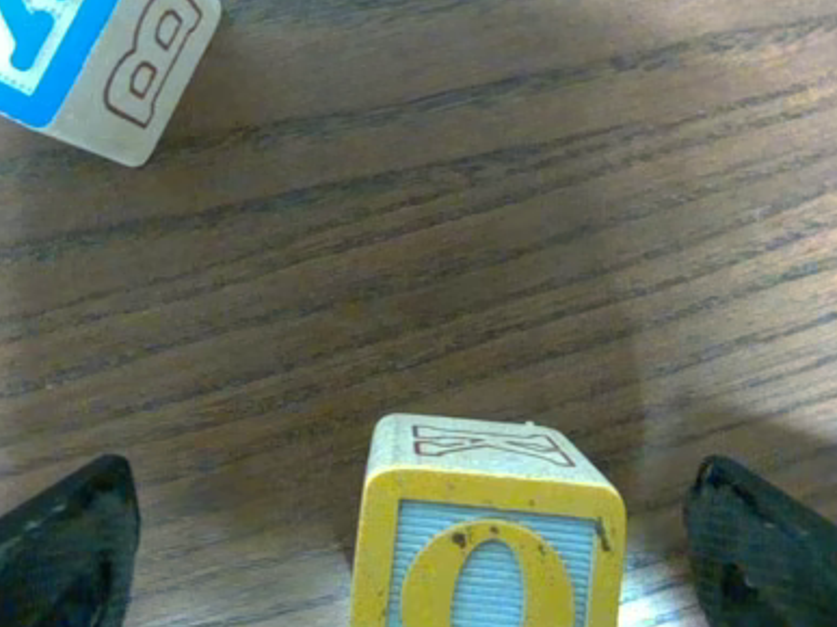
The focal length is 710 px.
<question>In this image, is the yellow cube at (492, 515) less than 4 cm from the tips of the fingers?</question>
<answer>yes</answer>
